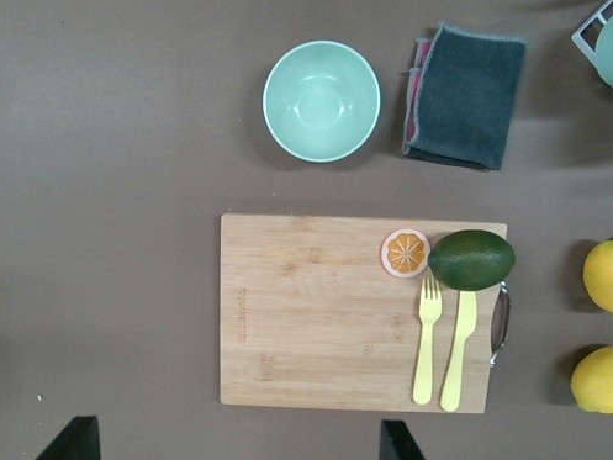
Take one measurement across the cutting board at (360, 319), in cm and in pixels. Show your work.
Physical size ≈ 23.5 cm
Endpoints: (358, 408), (364, 218)
Apparent size = √((364 − 358)² + (408 − 218)²) = 190 px
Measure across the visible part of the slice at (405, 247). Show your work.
Physical size ≈ 5.6 cm
Endpoints: (405, 230), (405, 278)
Apparent size = 278 − 230 = 48 px
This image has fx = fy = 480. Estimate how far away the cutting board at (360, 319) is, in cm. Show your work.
Depth = focal length × physical size / apparent size = 480 × 23.5 / 190 = 59.4 cm
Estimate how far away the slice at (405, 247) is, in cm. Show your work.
Depth = focal length × physical size / apparent size = 480 × 5.6 / 48 = 56.0 cm
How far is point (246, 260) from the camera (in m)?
0.559
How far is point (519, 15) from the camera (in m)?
0.512
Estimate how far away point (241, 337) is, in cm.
57.8
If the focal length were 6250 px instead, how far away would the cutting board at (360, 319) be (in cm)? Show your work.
Depth = focal length × physical size / apparent size = 6250 × 23.5 / 190 = 773.0 cm
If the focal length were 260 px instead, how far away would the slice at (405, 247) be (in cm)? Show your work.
Depth = focal length × physical size / apparent size = 260 × 5.6 / 48 = 30.3 cm
